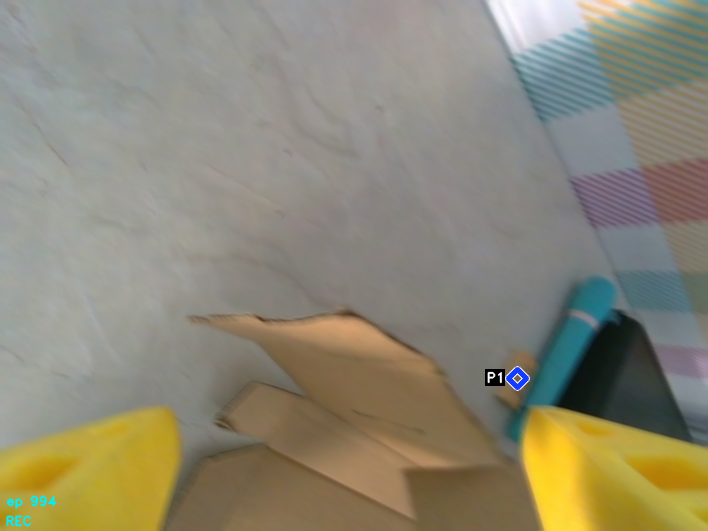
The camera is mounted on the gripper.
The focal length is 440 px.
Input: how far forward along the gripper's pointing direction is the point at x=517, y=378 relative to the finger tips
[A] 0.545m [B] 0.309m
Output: B
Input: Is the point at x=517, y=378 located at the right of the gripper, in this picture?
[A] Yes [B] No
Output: A
